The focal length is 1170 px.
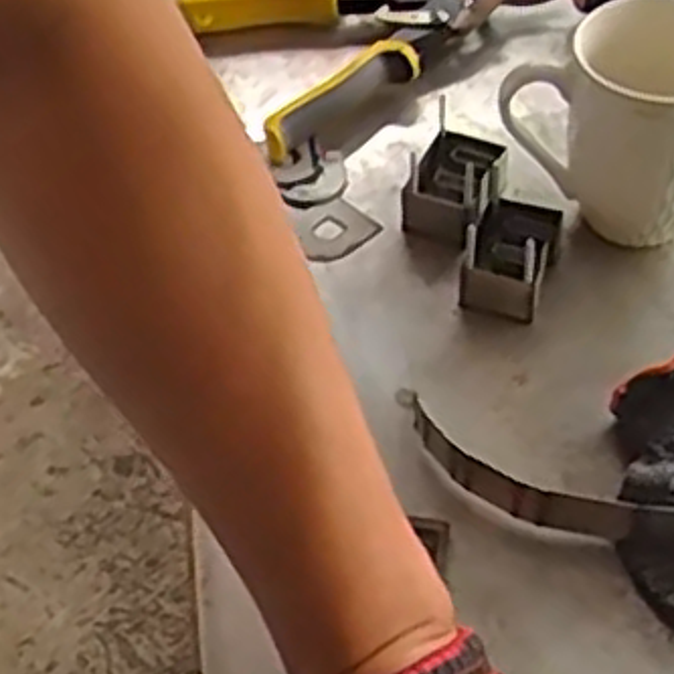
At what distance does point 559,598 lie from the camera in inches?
18.51

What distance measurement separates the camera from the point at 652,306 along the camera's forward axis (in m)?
0.564

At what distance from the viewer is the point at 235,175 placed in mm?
357

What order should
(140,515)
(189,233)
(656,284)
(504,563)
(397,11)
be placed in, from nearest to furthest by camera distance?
(189,233)
(504,563)
(656,284)
(397,11)
(140,515)

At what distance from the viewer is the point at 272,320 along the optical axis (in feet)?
1.191

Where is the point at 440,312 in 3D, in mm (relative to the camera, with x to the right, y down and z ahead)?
(51, -12, 577)

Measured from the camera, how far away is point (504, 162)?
23.75 inches

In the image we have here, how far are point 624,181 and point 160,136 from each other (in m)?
0.295

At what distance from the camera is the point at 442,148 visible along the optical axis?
24.52 inches

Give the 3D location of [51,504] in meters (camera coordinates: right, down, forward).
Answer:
(-0.341, 0.201, 1.409)

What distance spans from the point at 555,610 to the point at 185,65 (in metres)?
0.260

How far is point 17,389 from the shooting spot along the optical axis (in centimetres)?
153.7

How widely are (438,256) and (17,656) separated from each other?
2.907 feet

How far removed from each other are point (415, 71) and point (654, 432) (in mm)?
279

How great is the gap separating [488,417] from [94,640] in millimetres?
889

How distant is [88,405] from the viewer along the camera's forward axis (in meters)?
1.506

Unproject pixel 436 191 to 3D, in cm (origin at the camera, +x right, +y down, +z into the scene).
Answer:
(5.1, -7.4, 59.4)

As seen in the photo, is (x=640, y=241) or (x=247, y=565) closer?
(x=247, y=565)

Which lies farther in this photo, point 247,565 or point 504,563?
point 504,563

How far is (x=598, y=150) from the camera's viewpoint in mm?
558

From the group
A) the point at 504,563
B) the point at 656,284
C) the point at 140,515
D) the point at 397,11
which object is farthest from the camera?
the point at 140,515

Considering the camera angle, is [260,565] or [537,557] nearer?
[260,565]

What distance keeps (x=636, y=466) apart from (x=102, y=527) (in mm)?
1001
